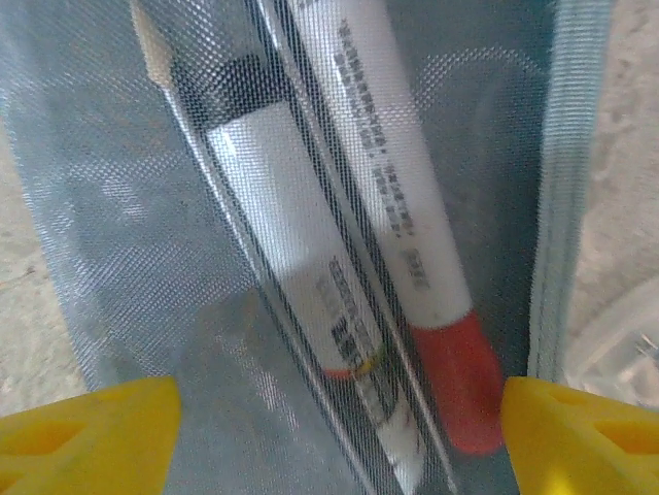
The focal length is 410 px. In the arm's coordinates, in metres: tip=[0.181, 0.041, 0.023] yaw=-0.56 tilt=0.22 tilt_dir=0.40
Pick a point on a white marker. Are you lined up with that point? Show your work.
White marker: pixel (288, 258)
Going straight down, the gripper lands at: (338, 390)
Error right in the picture ~ -0.010 m
Error up in the picture ~ 0.034 m
Picture right, in the arm's axes = (cos(yaw), sin(yaw)) = (cos(-0.56), sin(-0.56)) = (0.847, -0.531)
Picture up, in the arm's axes = (-sin(yaw), cos(yaw)) = (0.531, 0.847)
Move = error right * picture right + error up * picture up = -0.010 * (0.847, -0.531) + 0.034 * (0.531, 0.847) = (0.010, 0.034) m
Target = tip + move = (0.181, 0.041) + (0.010, 0.034) = (0.191, 0.075) m
Distance to move = sqrt(0.010**2 + 0.034**2) = 0.035 m
Lined up (within 0.02 m)? 0.035 >= 0.02, so no
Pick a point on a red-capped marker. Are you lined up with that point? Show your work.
Red-capped marker: pixel (458, 382)
Going straight down, the gripper lands at: (338, 390)
Error right in the picture ~ 0.029 m
Error up in the picture ~ 0.003 m
Picture right, in the arm's axes = (cos(yaw), sin(yaw)) = (cos(-0.56), sin(-0.56)) = (0.847, -0.531)
Picture up, in the arm's axes = (-sin(yaw), cos(yaw)) = (0.531, 0.847)
Move = error right * picture right + error up * picture up = 0.029 * (0.847, -0.531) + 0.003 * (0.531, 0.847) = (0.026, -0.013) m
Target = tip + move = (0.181, 0.041) + (0.026, -0.013) = (0.207, 0.028) m
Distance to move = sqrt(0.026**2 + (-0.013)**2) = 0.029 m
Lined up (within 0.02 m)? 0.029 >= 0.02, so no
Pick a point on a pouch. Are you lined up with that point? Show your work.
Pouch: pixel (124, 237)
Going straight down, the gripper lands at: (338, 390)
Error right in the picture ~ -0.047 m
Error up in the picture ~ 0.037 m
Picture right, in the arm's axes = (cos(yaw), sin(yaw)) = (cos(-0.56), sin(-0.56)) = (0.847, -0.531)
Picture up, in the arm's axes = (-sin(yaw), cos(yaw)) = (0.531, 0.847)
Move = error right * picture right + error up * picture up = -0.047 * (0.847, -0.531) + 0.037 * (0.531, 0.847) = (-0.020, 0.056) m
Target = tip + move = (0.181, 0.041) + (-0.020, 0.056) = (0.161, 0.097) m
Distance to move = sqrt((-0.020)**2 + 0.056**2) = 0.059 m
Lined up (within 0.02 m)? 0.059 >= 0.02, so no
